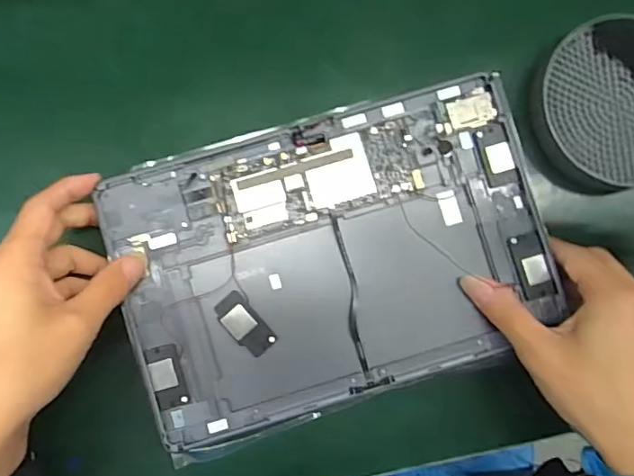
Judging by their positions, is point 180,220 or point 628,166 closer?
point 180,220

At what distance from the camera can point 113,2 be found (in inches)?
13.16

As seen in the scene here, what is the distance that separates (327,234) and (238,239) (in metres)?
0.055

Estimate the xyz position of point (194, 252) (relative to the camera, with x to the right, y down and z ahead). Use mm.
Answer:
(-75, 9, 303)

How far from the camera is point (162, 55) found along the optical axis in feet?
1.132

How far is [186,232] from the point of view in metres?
0.302

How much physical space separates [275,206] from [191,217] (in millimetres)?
52

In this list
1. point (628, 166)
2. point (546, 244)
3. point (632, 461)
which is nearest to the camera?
point (632, 461)

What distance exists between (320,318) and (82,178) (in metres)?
0.163

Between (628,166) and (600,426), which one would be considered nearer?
(600,426)

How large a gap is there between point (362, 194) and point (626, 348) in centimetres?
16.0

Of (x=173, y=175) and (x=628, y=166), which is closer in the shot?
(x=173, y=175)

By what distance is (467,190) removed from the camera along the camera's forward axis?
0.327 metres

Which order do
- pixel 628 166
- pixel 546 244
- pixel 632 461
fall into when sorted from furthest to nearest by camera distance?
1. pixel 628 166
2. pixel 546 244
3. pixel 632 461

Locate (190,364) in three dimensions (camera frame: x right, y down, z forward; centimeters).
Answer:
(-7.7, 7.6, 29.8)

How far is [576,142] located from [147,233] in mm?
292

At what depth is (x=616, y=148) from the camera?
0.370 m

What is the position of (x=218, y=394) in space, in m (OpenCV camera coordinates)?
(-0.060, 0.094, 0.299)

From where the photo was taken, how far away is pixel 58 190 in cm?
26.7

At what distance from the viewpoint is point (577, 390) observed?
0.942 ft

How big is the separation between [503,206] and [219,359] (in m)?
0.198

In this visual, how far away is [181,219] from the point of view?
0.301m

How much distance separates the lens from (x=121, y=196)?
29.5 cm
